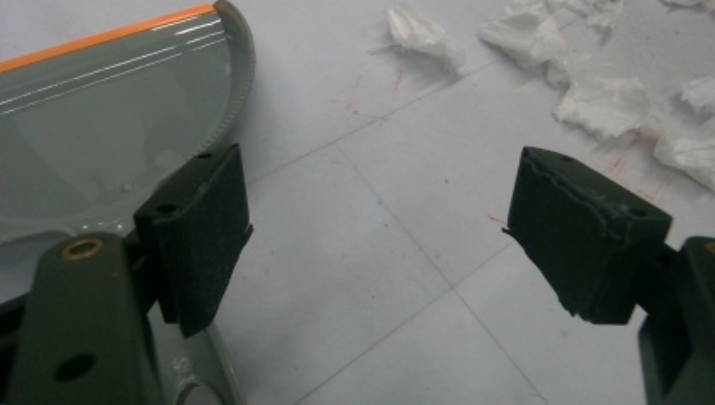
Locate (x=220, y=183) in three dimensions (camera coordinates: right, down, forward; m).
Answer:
(-0.034, -0.005, 0.089)

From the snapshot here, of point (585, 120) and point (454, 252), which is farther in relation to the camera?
point (585, 120)

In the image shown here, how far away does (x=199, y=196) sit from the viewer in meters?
0.08

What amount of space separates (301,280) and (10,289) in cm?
11.5

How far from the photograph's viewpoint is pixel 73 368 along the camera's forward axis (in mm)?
50

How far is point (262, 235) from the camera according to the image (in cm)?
16.4

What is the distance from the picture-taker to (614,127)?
7.88 inches

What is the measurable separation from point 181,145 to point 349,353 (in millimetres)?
130

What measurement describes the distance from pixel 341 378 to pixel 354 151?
4.22 inches

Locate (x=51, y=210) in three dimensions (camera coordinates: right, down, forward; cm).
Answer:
(-13.9, 0.3, 16.4)

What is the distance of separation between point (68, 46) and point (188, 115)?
9.0 centimetres

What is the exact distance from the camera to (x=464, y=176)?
0.19 metres

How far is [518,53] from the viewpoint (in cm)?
22.3

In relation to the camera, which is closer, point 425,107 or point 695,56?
point 425,107

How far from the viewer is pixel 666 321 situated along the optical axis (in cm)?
6.7

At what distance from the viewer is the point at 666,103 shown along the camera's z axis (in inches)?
8.55

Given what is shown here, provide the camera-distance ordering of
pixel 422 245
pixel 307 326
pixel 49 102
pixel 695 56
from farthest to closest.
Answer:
pixel 695 56, pixel 49 102, pixel 422 245, pixel 307 326
